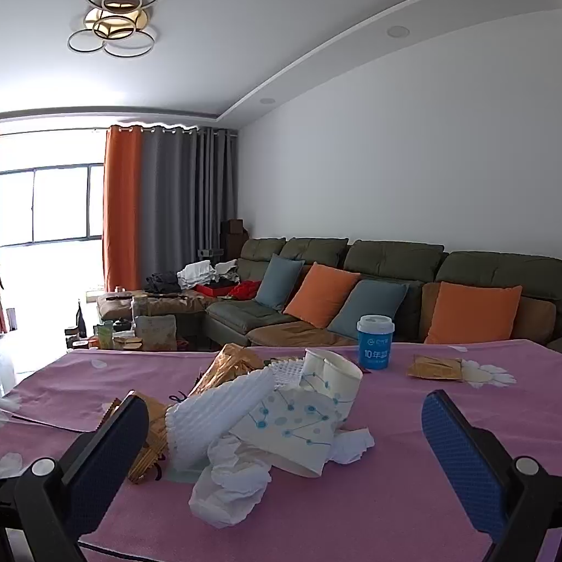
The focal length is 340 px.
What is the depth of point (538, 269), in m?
1.203
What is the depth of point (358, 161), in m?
2.332
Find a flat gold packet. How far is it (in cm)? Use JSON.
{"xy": [438, 367], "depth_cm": 46.4}
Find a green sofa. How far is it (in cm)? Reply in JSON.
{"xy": [391, 276], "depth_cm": 187.5}
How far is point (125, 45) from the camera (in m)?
1.677
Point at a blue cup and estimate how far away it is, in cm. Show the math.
Location: (375, 344)
Opposite edges: (358, 342), (392, 342)
Size in the image = 392 − 358 = 34 px
Real size ≈ 5.3 cm
Depth = focal length × real size / size in the image = 340 × 5.3 / 34 = 53.0 cm
